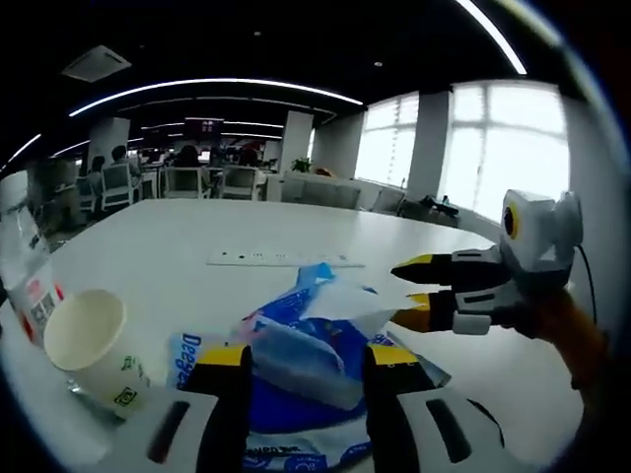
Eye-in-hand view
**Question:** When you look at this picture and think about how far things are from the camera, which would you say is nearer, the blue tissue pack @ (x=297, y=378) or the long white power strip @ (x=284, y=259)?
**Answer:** Pretty sure it's the blue tissue pack.

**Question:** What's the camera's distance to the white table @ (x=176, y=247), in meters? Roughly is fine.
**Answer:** I'd say 0.35 meters.

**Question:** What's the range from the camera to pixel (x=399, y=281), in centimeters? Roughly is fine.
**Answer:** 38 centimeters.

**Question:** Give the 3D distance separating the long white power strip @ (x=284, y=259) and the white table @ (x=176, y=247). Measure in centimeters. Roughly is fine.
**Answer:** It comes to 22 centimeters.

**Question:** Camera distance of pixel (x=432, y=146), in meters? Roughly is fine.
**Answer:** It's roughly 2.11 meters from the lens.

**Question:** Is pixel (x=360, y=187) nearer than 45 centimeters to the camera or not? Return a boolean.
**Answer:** False

